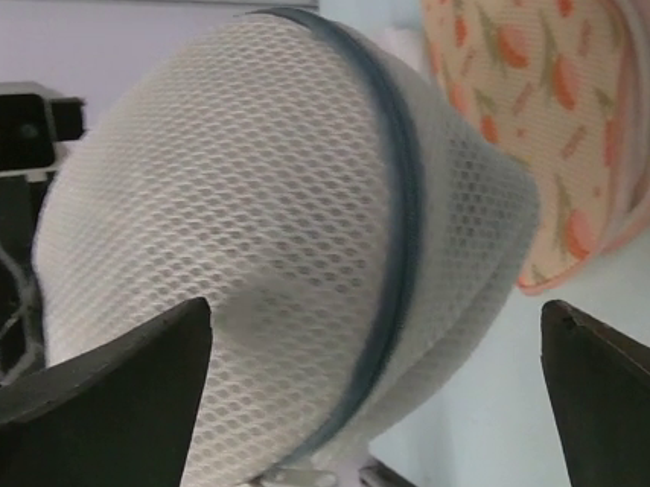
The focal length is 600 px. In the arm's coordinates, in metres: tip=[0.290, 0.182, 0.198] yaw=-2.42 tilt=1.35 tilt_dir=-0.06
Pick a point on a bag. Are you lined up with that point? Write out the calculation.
Bag: pixel (253, 212)
Spot straight below the gripper: (375, 311)
Error right in the image ≈ -0.017 m
Error up in the image ≈ 0.024 m
Image right, in the arm's axes = (cos(yaw), sin(yaw)) = (cos(-2.42), sin(-2.42)) = (-0.751, -0.661)
Image up, in the arm's axes = (-sin(yaw), cos(yaw)) = (0.661, -0.751)
Move = error right × image right + error up × image up = -0.017 × (-0.751, -0.661) + 0.024 × (0.661, -0.751) = (0.029, -0.007) m
Target = tip + move = (0.290, 0.182) + (0.029, -0.007) = (0.319, 0.175) m
Distance to move = √(0.029² + (-0.007)²) = 0.030 m
Lined up (within 0.02 m)? 0.030 ≥ 0.02, so no
